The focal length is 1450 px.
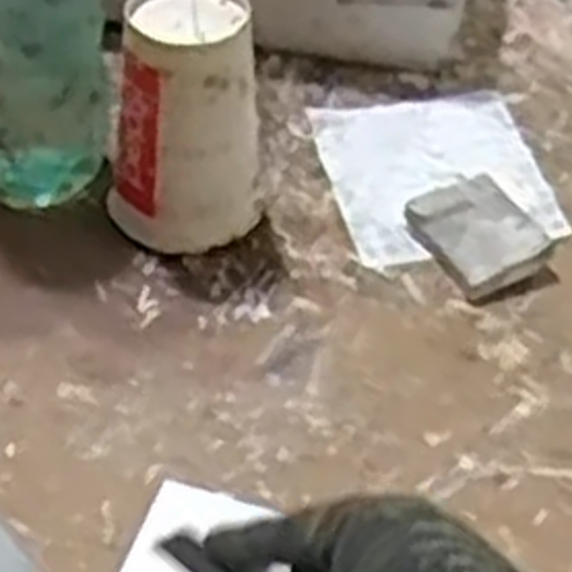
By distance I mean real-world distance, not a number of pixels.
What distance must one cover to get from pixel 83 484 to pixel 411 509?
18.3 cm

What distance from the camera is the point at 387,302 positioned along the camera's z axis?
763mm

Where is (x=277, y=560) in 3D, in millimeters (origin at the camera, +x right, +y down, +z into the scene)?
(-3, 115, 602)

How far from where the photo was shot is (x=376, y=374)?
0.72 meters

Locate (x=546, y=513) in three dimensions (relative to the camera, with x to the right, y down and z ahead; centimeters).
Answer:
(12.1, 10.5, 67.3)

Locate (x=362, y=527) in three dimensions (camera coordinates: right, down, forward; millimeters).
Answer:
(29, 92, 549)

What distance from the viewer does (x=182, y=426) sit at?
0.70 m

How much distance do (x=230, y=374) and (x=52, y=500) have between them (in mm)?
113

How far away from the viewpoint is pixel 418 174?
0.83m

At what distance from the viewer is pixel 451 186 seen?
80.6cm

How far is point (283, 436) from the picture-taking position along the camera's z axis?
0.70 m

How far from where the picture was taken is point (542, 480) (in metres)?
0.69

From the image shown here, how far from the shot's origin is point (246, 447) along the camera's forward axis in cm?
69.2

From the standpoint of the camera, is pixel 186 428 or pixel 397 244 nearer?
pixel 186 428

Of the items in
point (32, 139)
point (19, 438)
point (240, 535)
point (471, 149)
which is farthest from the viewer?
point (471, 149)

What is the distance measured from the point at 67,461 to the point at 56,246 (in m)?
0.15

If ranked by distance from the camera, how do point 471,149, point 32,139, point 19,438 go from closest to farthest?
1. point 19,438
2. point 32,139
3. point 471,149

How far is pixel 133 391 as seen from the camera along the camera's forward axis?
710mm

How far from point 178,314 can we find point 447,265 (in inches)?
5.68

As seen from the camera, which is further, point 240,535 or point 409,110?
point 409,110

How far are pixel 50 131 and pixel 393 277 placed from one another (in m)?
0.20

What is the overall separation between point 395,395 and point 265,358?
0.221 ft
